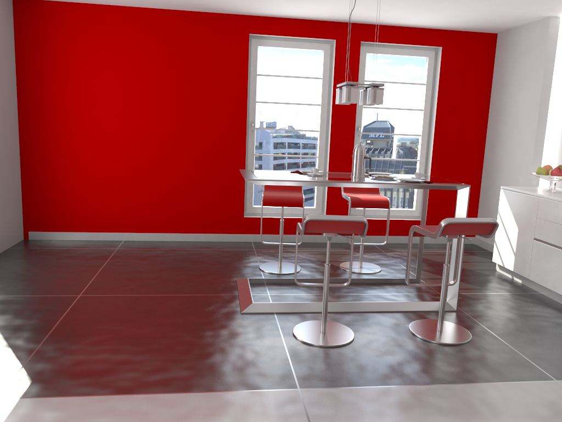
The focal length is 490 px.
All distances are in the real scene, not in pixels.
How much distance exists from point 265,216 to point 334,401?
3.58m

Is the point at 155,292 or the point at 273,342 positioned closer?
the point at 273,342

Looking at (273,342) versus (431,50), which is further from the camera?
(431,50)

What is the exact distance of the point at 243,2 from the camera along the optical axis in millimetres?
4914

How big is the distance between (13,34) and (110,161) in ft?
5.37

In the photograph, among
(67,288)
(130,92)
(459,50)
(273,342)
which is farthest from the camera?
(459,50)

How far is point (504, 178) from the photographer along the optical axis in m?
5.69

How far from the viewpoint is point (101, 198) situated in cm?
558

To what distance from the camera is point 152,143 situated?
5.55 metres

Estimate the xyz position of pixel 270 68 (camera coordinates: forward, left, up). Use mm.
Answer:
(5708, 119, 1670)

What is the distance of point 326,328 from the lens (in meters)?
3.37

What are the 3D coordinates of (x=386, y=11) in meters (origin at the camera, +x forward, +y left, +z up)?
(5.03, -1.09, 2.06)

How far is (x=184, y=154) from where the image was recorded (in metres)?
5.62

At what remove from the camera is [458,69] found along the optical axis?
588cm

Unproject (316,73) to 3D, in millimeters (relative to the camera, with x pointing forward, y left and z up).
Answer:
(5785, -427, 1634)

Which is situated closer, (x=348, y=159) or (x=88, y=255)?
(x=88, y=255)

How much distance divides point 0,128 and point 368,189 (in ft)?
12.4

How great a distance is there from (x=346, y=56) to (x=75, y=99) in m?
3.10

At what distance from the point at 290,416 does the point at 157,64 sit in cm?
429

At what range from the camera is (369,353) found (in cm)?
305

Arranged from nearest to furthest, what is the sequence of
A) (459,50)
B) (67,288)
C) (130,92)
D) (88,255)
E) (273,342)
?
(273,342) → (67,288) → (88,255) → (130,92) → (459,50)

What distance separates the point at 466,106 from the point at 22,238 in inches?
215

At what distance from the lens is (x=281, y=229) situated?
4.73 m
